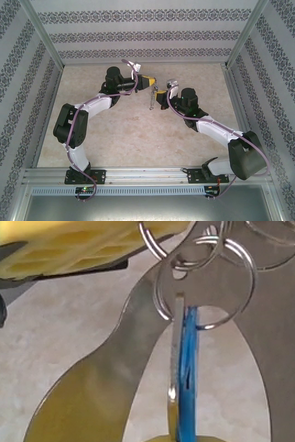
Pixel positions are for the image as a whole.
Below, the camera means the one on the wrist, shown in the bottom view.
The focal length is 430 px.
Please estimate how far pixel (94, 232) lies from pixel (35, 234). [cm] Number only.
1.2

Please report the distance between the lens and pixel (151, 364). [cm] Number only.
45.9

Can you measure pixel (85, 245) to pixel (159, 402), in cm? Number only.
33.1

